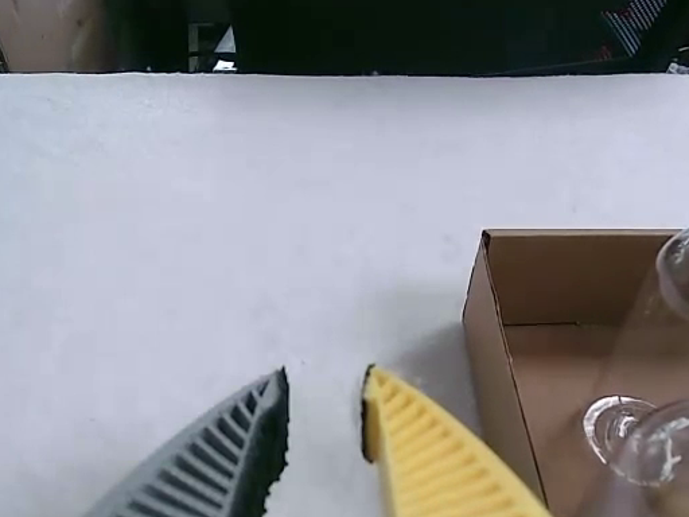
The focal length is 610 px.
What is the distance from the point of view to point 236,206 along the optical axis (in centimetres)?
33.2

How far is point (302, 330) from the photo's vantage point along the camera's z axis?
269 mm

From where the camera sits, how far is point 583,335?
268mm

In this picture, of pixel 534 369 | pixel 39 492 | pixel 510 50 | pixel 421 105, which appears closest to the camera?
pixel 39 492

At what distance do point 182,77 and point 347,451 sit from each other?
0.316 metres

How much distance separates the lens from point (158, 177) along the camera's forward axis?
0.351 metres

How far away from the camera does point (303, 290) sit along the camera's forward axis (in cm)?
28.7

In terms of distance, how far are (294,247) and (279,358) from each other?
71 mm

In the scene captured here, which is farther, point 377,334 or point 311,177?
point 311,177

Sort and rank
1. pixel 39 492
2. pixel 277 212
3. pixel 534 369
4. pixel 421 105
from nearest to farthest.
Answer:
pixel 39 492, pixel 534 369, pixel 277 212, pixel 421 105

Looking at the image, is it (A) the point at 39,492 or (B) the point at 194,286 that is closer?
(A) the point at 39,492

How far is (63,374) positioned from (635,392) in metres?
0.233

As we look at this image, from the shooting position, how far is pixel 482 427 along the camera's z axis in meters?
0.234

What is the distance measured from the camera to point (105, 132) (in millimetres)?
384

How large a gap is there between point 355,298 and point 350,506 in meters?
0.100

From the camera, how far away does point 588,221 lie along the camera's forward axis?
1.066ft

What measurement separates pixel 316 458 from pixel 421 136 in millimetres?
229

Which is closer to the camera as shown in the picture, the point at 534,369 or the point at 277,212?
the point at 534,369

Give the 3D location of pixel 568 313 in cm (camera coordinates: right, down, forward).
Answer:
(9.8, 2.4, 26.7)

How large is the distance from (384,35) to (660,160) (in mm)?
314

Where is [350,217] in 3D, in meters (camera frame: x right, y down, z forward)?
(0.003, -0.022, 0.327)

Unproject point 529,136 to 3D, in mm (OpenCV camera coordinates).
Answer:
(116, -76, 385)

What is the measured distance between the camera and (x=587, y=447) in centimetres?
23.0
